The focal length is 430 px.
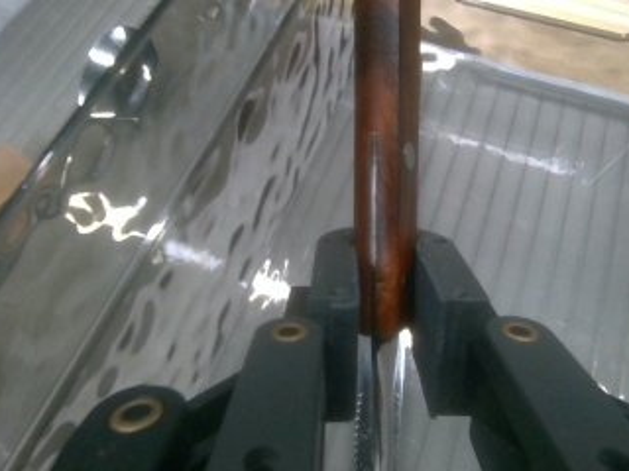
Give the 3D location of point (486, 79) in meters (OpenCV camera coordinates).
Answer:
(0.085, -0.077, 0.204)

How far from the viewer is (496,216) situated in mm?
176

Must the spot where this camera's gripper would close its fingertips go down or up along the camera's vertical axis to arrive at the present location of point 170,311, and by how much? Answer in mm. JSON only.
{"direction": "down", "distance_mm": 23}

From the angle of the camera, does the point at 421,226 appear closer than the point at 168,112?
No

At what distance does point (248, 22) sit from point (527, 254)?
0.486ft

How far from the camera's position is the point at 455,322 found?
0.236 ft

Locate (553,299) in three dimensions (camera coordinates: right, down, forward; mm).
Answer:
(94, 25, 161)

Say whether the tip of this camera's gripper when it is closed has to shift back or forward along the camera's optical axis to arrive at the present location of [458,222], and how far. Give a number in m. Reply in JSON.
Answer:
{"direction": "forward", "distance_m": 0.065}

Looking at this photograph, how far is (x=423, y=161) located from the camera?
0.620 ft

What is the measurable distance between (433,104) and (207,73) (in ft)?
0.343

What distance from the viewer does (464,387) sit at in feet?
0.241

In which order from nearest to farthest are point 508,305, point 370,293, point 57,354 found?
point 370,293 < point 57,354 < point 508,305

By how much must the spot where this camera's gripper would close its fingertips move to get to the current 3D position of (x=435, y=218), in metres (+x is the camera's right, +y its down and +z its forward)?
(0.035, -0.014, 0.066)

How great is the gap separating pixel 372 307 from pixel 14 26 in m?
0.262

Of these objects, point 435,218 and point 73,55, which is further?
point 73,55

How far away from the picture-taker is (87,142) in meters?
0.119

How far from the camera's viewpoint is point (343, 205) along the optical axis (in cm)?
18.3

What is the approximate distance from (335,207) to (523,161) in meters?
0.087

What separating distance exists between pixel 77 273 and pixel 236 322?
2.30 inches

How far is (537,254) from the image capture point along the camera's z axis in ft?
0.552

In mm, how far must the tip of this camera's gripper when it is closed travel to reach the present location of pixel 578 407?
65

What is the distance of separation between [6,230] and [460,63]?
0.648 ft

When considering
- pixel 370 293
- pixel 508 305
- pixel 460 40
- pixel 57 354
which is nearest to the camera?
pixel 370 293

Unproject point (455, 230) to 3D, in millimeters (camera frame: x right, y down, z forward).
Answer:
(59, -2, 175)

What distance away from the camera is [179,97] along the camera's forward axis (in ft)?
0.493

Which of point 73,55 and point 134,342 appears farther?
point 73,55

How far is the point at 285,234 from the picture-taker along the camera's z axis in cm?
17.9
